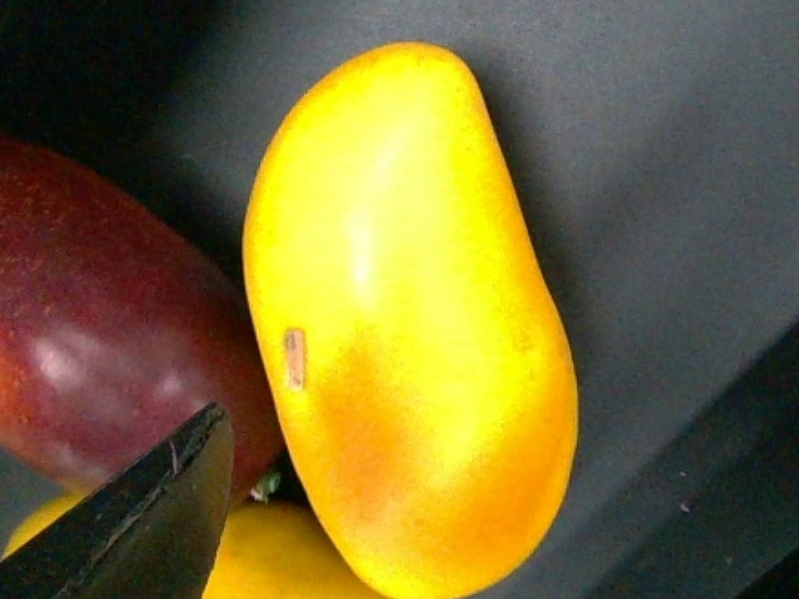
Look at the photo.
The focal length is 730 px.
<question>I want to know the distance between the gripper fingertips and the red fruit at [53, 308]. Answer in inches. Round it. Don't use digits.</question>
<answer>four inches</answer>
